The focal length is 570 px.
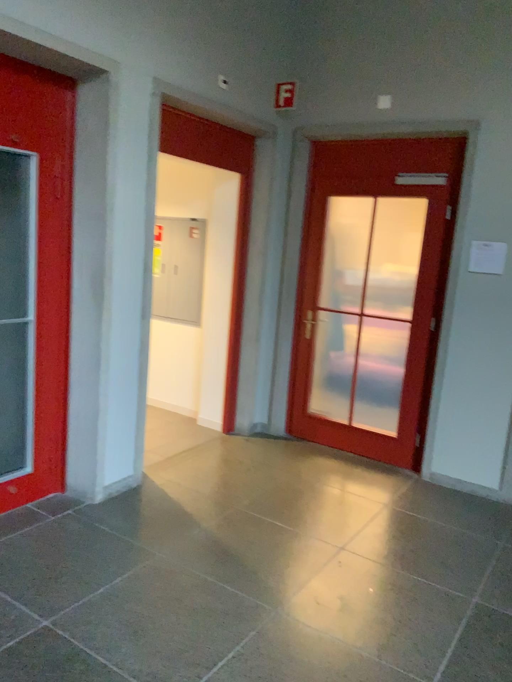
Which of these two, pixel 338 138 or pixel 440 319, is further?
pixel 338 138

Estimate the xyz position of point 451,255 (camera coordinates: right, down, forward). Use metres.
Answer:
(1.33, -0.53, 3.86)

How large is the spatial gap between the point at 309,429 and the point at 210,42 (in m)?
2.92

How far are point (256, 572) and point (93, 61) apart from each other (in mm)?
2672

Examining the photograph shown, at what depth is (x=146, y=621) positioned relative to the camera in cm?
233

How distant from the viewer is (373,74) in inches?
159

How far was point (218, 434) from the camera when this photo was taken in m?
4.64

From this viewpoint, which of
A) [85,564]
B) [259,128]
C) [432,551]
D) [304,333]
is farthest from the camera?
[304,333]

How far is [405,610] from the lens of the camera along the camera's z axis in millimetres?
2539

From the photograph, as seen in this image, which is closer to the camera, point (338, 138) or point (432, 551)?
point (432, 551)

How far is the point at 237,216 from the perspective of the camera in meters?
4.41

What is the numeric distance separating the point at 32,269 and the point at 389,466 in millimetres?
2799

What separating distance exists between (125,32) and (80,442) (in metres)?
2.30

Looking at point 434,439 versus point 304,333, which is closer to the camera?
point 434,439

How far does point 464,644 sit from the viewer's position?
2.35 metres

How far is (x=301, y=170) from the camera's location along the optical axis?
4.44 meters

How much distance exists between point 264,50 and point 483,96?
1.59m

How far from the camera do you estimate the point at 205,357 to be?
4.69m

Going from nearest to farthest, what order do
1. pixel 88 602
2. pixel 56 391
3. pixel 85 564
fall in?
pixel 88 602, pixel 85 564, pixel 56 391

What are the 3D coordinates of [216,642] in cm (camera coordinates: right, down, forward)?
(-15, 122, 225)

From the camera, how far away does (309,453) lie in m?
4.38

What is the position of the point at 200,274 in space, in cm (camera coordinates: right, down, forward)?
(-46, -50, 476)

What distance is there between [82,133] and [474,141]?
244 centimetres
